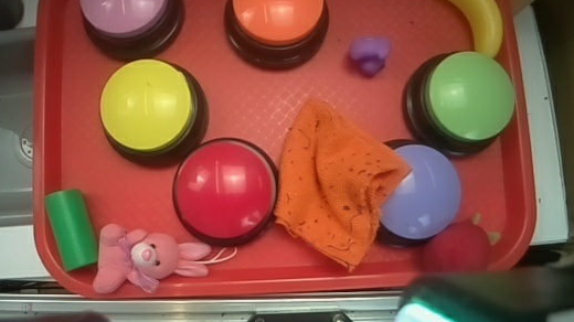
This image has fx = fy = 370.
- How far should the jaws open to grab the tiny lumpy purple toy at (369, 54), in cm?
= 3.0
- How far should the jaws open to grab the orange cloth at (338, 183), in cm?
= 9.1
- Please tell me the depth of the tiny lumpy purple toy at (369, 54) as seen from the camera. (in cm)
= 28.6
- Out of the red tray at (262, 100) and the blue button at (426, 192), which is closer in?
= blue button
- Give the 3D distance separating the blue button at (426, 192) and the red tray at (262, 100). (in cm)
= 15.3
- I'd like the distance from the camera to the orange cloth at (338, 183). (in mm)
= 270
